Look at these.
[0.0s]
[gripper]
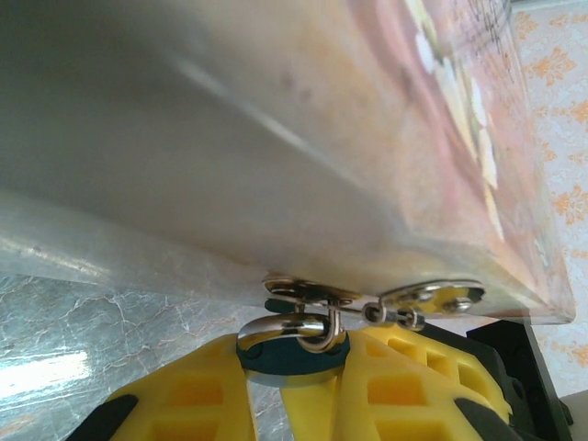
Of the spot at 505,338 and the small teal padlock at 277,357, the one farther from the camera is the spot at 505,338.
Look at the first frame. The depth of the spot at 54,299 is 14.5 centimeters.
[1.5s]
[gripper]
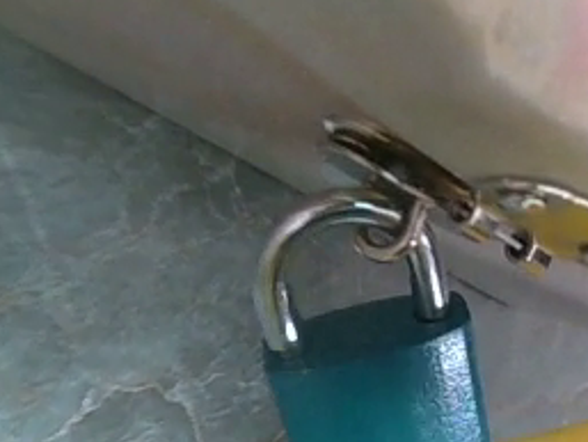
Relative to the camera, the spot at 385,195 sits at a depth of 9.7 centimeters.
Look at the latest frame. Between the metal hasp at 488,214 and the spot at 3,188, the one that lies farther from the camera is the spot at 3,188.
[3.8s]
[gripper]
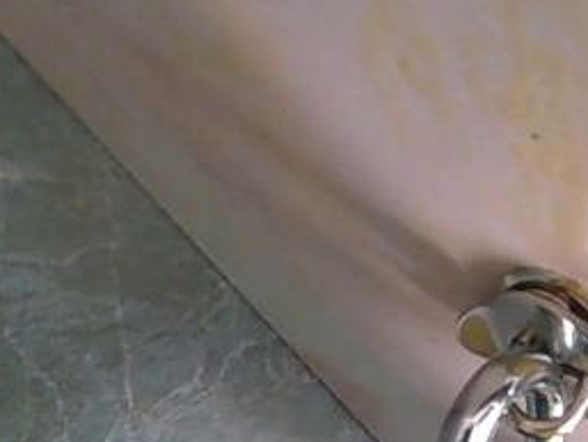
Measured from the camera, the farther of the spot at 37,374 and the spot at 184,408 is the spot at 184,408.
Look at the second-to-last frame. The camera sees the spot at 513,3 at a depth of 6.1 centimeters.
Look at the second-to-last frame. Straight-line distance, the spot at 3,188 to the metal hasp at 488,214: 6.9 centimeters.
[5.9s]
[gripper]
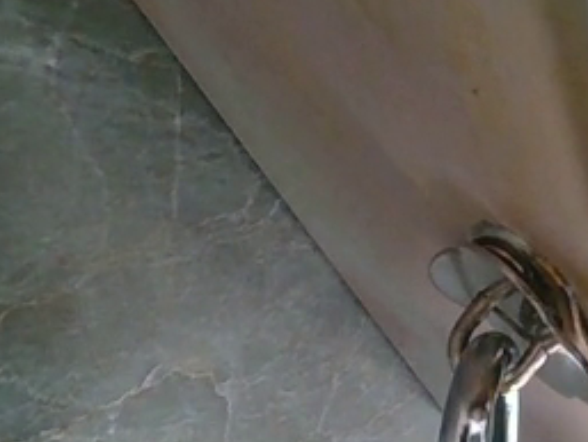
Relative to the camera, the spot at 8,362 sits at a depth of 11.7 centimeters.
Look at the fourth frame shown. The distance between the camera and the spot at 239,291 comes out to 13.9 centimeters.
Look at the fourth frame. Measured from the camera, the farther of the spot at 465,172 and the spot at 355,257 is the spot at 355,257.
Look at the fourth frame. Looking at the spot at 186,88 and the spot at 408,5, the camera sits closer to the spot at 408,5.
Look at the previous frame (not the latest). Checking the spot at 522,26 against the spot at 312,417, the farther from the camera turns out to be the spot at 312,417.
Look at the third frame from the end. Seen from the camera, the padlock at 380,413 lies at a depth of 10.4 centimeters.
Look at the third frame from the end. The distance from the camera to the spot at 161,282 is 14.7 centimeters.
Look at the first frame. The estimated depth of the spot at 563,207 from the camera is 54.7 centimeters.
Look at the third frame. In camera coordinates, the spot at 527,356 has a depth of 7.5 centimeters.
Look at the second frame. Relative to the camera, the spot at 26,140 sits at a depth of 13.0 centimeters.
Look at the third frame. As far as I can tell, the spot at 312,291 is 11.4 centimeters from the camera.
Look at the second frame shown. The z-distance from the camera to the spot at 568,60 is 6.6 centimeters.
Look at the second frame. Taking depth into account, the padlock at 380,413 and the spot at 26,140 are 6.2 centimeters apart.
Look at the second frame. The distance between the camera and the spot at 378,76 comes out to 7.5 centimeters.
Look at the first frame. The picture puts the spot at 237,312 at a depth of 23.2 centimeters.
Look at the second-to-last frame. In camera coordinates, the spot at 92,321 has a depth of 11.1 centimeters.
